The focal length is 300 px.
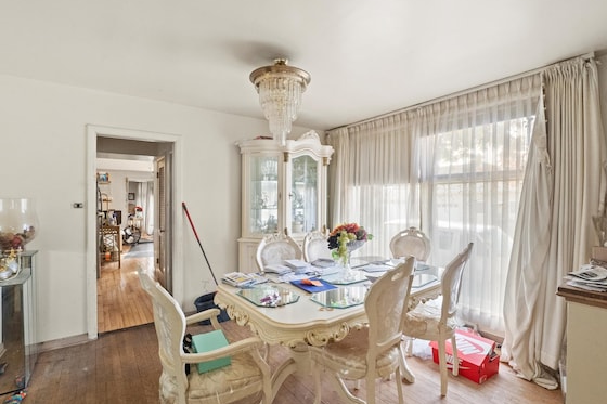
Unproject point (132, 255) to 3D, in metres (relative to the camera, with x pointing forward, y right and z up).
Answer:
(7.60, -4.21, -1.31)

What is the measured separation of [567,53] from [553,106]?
36 cm

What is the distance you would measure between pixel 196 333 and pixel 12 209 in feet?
6.01

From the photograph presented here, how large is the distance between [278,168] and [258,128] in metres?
0.64

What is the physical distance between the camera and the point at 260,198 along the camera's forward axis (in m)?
3.70

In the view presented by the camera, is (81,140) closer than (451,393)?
No

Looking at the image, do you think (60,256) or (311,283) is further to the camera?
(60,256)

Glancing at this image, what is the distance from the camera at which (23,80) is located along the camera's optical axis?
259 centimetres

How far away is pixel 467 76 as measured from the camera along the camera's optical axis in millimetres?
2435

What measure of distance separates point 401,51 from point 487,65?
75 centimetres

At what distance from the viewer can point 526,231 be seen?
7.52 feet

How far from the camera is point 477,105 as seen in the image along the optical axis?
8.79 ft

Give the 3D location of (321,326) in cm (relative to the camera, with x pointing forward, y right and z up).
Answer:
(144, 9, -59)

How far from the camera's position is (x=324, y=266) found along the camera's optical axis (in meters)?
2.47

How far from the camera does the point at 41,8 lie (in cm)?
163

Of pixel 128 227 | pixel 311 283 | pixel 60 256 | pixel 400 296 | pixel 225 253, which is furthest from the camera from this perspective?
pixel 128 227

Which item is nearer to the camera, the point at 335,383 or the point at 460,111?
the point at 335,383

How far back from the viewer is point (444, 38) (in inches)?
73.4

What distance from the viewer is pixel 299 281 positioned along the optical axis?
202 centimetres

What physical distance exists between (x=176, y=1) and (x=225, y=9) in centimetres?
25

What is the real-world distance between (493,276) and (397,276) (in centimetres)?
163

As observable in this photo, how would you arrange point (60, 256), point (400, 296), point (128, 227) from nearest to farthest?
point (400, 296) → point (60, 256) → point (128, 227)

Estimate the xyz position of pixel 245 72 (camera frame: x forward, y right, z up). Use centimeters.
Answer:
(241, -46, 104)
